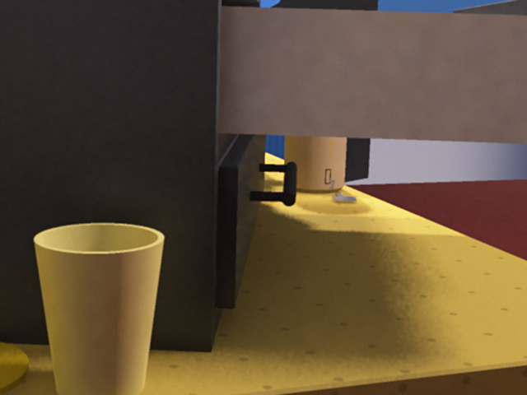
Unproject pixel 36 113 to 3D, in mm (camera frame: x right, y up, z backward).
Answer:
(-129, 48, -483)

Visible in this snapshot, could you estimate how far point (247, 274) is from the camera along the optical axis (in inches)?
26.46

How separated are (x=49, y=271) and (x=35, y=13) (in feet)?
0.50

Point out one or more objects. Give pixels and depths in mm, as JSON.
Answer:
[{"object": "key", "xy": [343, 199], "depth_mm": 976}]

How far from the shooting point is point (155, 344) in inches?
19.90

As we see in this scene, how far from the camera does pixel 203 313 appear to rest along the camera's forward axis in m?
0.50

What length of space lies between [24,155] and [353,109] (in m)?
0.19

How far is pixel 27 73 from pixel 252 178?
0.790ft

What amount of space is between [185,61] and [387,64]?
118 mm

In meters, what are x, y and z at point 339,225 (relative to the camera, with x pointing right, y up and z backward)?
(0.077, -0.029, -0.855)

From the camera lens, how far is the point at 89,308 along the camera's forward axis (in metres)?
0.41

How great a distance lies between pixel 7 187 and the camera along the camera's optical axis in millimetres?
491

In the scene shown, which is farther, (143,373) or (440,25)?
(440,25)

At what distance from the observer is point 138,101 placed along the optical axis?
0.48m

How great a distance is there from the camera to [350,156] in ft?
19.32

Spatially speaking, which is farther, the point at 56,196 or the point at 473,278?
the point at 473,278

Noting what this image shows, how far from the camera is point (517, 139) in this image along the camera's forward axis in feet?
1.65

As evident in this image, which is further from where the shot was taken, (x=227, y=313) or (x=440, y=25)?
(x=227, y=313)
